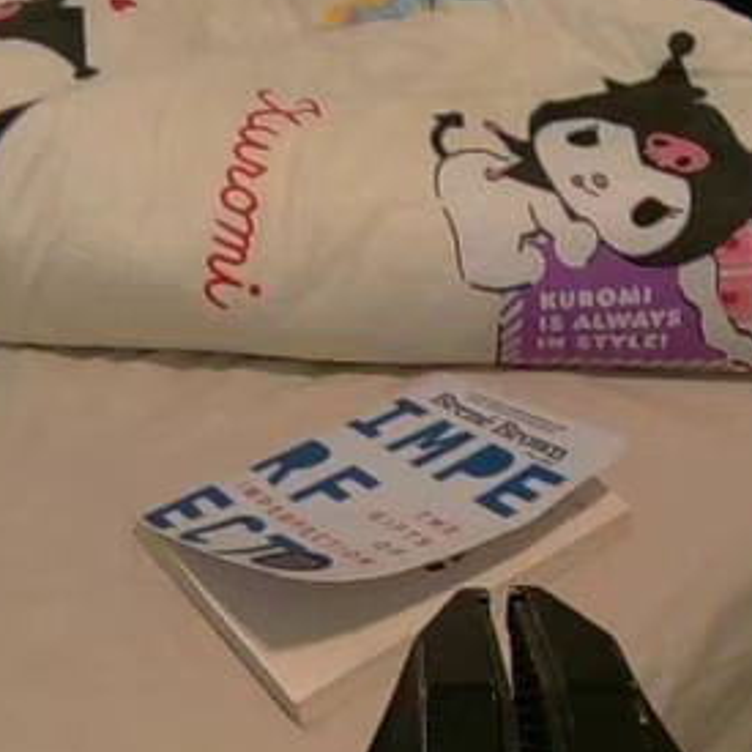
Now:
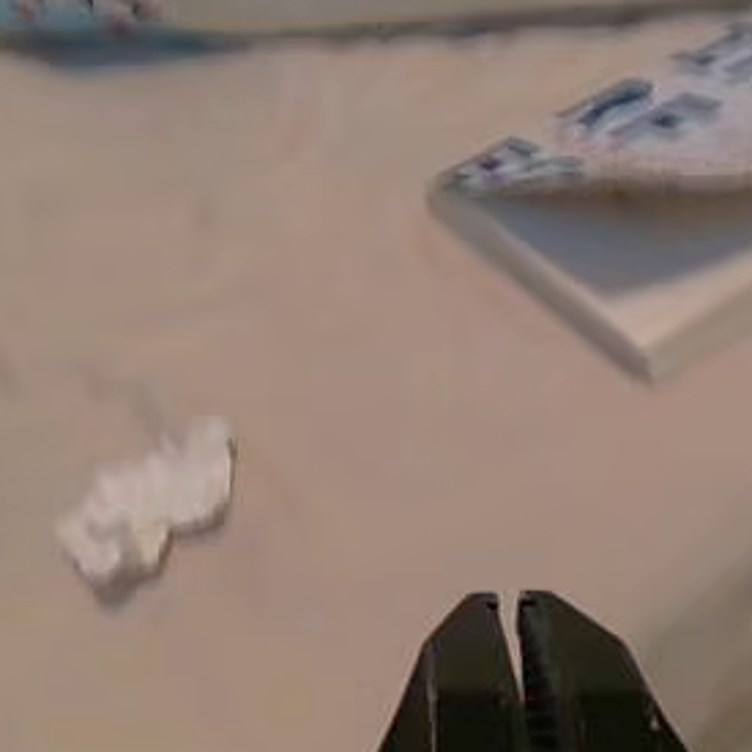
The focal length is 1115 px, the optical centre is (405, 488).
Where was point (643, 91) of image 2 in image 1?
[322, 456]
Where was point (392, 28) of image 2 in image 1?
[122, 353]
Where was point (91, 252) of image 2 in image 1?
out of view
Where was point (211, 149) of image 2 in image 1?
out of view
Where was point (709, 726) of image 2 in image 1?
out of view
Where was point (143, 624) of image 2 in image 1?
out of view
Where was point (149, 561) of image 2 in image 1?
out of view
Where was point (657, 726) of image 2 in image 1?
on the gripper
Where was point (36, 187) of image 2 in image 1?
out of view
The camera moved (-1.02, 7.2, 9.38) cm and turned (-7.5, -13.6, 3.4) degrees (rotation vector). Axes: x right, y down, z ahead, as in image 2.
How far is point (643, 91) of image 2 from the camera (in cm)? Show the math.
In image 1: (322, 456)
Lens distortion: small
With the camera's turn undone = (322, 456) rotated by (7.5, 13.6, -3.4) degrees = (583, 304)
Disparity in y = 304 - 91 = 213 px
Pixels from centre = 304 - 488 = -184 px
Depth = (focal length × move down - pixels from centre × move ahead) / disparity = (1115 × 7.2 - (-184) × 9.38) / 213 = (8028 - (-1725.92)) / 213 = 9753.92 / 213 = 45.8 cm
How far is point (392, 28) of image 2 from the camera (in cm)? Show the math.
In image 1: (122, 353)
Lens distortion: small
With the camera's turn undone = (122, 353) rotated by (7.5, 13.6, -3.4) degrees = (378, 217)
Disparity in y = 217 - 28 = 189 px
Pixels from centre = 217 - 488 = -271 px
Depth = (focal length × move down - pixels from centre × move ahead) / disparity = (1115 × 7.2 - (-271) × 9.38) / 189 = (8028 - (-2541.98)) / 189 = 10569.98 / 189 = 55.9 cm
